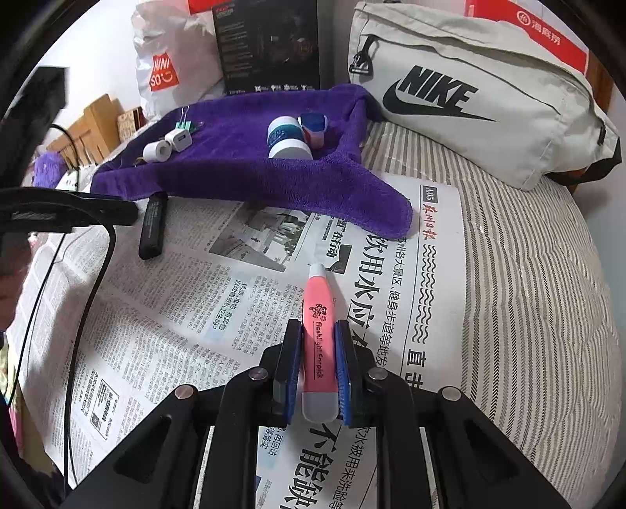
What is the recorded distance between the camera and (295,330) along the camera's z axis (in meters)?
0.11

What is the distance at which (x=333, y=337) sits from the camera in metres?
0.11

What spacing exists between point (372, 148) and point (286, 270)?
0.582ft

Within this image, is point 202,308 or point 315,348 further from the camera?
point 202,308

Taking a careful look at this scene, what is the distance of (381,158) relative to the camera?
0.735ft

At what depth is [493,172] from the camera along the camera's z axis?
0.692ft

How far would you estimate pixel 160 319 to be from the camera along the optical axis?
12.9 centimetres

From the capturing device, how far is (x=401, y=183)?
18.8cm

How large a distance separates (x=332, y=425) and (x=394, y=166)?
0.22m

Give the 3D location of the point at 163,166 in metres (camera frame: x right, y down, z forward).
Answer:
(-0.143, -0.092, 0.176)

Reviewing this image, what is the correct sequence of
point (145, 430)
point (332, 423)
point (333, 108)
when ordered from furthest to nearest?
1. point (333, 108)
2. point (332, 423)
3. point (145, 430)

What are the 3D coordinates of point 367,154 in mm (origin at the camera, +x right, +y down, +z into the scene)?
(51, -115, 228)

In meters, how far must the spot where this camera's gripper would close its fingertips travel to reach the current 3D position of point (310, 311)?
0.02

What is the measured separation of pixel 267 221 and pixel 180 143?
20.7 cm

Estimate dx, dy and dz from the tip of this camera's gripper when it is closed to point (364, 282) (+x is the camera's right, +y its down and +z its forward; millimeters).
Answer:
(26, -27, 12)

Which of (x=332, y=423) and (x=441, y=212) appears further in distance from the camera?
(x=441, y=212)

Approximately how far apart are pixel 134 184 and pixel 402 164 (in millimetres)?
289

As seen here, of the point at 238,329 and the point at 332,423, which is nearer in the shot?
the point at 332,423

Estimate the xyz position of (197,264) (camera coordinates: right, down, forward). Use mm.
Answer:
(-85, -1, 156)

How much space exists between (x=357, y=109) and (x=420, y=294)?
0.21 metres

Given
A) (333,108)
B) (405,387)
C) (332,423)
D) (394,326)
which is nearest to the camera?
(405,387)

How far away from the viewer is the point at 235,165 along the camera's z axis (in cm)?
16.2

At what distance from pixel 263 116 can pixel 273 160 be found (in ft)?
0.66

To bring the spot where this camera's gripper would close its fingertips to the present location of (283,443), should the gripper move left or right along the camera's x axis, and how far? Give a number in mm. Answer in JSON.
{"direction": "left", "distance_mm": 18}

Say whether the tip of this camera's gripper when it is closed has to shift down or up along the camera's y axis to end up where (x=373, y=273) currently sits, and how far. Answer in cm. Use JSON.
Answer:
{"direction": "up", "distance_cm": 3.2}

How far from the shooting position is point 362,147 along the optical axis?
9.40 inches

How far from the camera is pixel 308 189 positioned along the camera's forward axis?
16.1 centimetres
